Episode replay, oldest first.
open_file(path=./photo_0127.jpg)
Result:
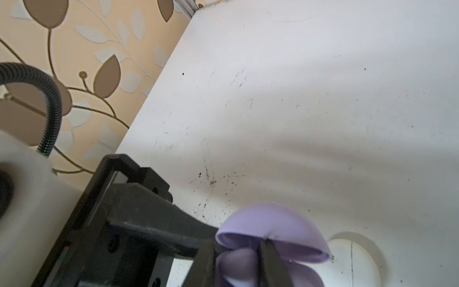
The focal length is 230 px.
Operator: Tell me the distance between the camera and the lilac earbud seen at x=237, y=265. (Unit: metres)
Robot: ~0.093 meters
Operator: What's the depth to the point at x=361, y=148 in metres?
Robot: ~0.244 meters
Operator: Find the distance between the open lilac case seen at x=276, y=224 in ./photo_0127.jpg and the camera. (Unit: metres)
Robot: ~0.095 meters
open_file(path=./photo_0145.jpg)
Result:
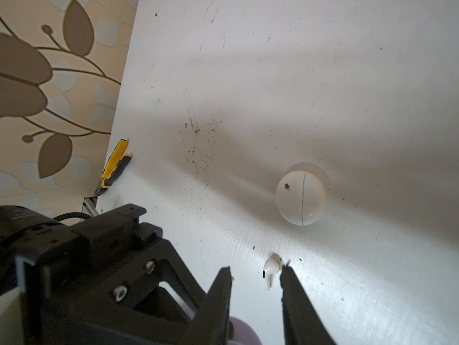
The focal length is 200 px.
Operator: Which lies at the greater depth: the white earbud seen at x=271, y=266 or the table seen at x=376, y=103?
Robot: the white earbud
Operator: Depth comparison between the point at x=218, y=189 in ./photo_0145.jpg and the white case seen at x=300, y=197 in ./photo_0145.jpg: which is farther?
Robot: the point at x=218, y=189 in ./photo_0145.jpg
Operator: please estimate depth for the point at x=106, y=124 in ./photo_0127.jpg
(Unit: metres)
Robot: ~0.625 meters
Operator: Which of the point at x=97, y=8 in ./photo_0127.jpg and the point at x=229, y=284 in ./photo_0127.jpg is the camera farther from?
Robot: the point at x=97, y=8 in ./photo_0127.jpg
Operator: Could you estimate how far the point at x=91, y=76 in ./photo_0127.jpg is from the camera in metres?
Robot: ~0.580 meters
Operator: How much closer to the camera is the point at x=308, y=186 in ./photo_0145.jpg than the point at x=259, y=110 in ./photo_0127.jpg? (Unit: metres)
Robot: 0.182 meters
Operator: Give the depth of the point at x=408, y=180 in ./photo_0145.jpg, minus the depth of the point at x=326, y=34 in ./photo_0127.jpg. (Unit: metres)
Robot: -0.203 meters
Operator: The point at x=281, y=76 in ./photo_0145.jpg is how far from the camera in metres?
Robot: ~0.222 meters
